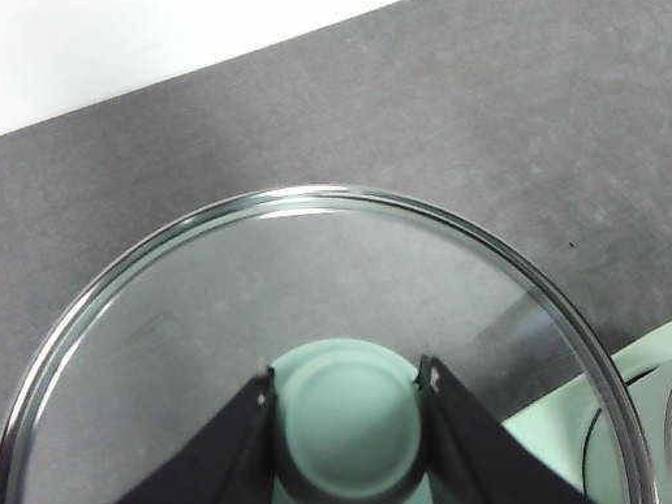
Q: Find the distance between the spot at pixel (236, 396) and the camera. Give it in cm.
A: 10.5 cm.
Q: Find the distance between the spot at pixel (610, 249) and the camera. Give it in cm.
A: 46.3 cm.
Q: Find the distance between the spot at pixel (623, 390) and the camera. Give it in cm.
A: 15.6 cm.
Q: Find the distance between the spot at pixel (297, 74) and the camera. Give it in cm.
A: 51.8 cm.
Q: Find the distance between the spot at pixel (388, 188) and the camera. Give it in cm.
A: 47.5 cm.
